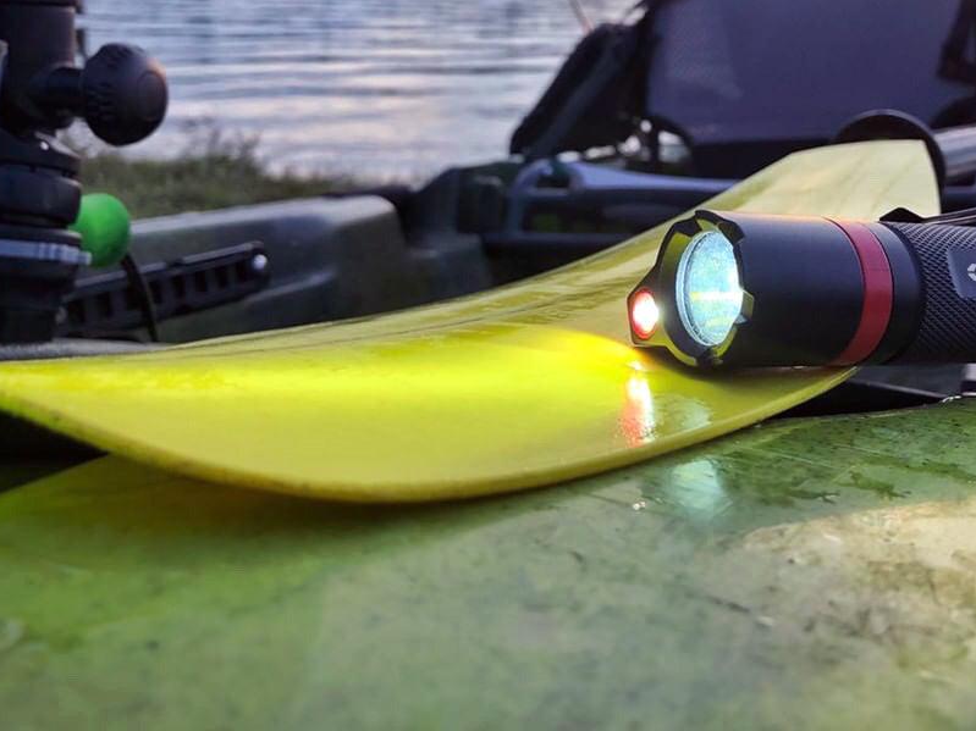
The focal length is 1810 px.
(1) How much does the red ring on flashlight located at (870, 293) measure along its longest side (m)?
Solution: ~0.033 metres.
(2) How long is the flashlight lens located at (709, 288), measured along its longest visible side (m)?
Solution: ~0.029 metres.
